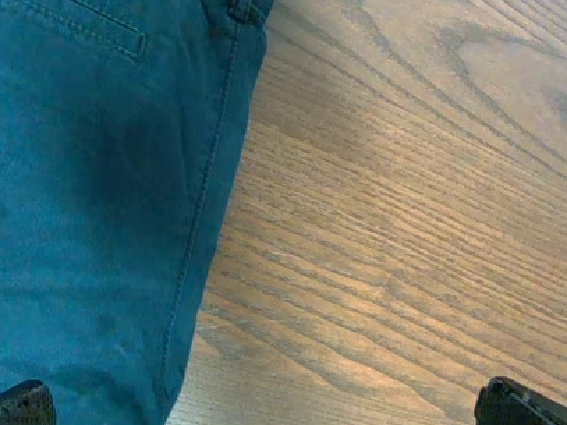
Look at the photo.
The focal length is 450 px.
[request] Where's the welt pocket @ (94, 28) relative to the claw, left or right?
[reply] Left.
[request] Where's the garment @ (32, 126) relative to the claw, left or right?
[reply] Left.
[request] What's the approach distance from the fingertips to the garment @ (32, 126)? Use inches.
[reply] 4.9 inches.
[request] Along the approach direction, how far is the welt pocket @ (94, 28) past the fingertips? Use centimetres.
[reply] 15.6 centimetres.
